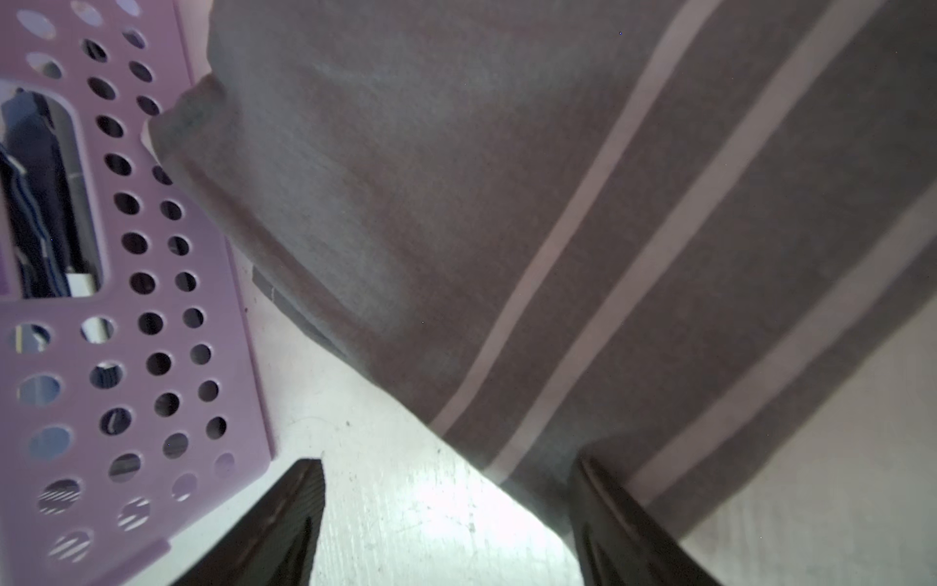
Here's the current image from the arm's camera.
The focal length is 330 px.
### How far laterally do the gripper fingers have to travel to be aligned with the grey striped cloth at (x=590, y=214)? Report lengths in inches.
right by 1.4 inches

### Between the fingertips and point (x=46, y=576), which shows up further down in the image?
point (x=46, y=576)

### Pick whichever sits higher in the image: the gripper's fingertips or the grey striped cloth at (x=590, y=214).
the grey striped cloth at (x=590, y=214)

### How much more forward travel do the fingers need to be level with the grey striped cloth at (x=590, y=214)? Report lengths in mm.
roughly 23 millimeters

